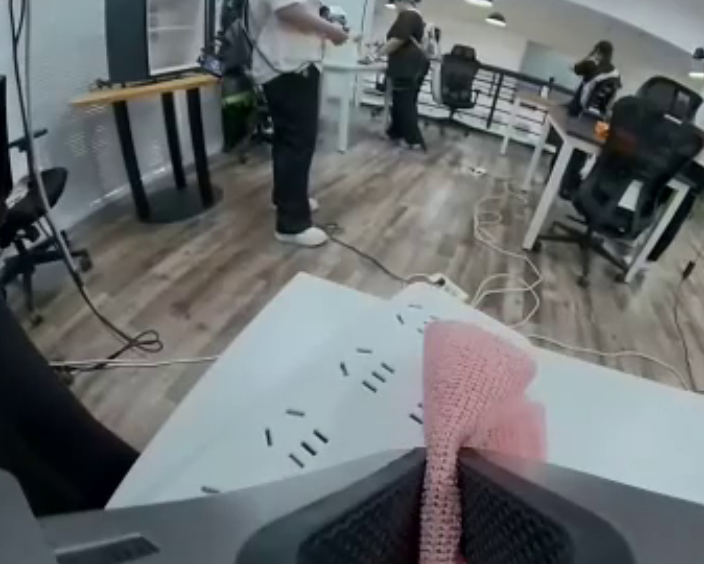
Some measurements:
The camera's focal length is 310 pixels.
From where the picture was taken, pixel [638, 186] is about 1.11 meters away.
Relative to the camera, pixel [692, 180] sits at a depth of 1.02 meters.
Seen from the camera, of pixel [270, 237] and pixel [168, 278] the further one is pixel [270, 237].
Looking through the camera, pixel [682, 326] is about 1.18 meters away.
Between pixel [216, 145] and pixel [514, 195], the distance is 2.64 meters.
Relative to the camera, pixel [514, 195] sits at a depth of 2.43 meters.
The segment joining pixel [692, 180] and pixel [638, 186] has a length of 0.42 meters.
